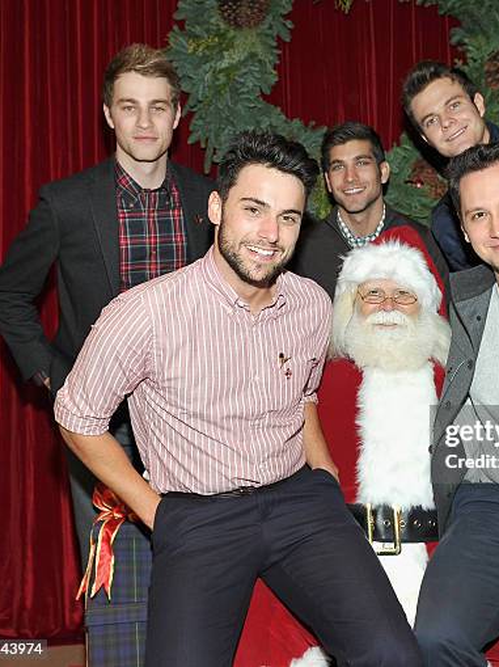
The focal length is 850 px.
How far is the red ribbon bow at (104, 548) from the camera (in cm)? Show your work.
Edge pixels: (104, 485), (86, 598)
Actual size ≈ 35.1 cm
Apparent size = √((104 - 86)² + (598 - 485)²) = 114 px
Distance from the camera = focal length × actual size / apparent size = 850 × 35.1 / 114 = 261.7 cm
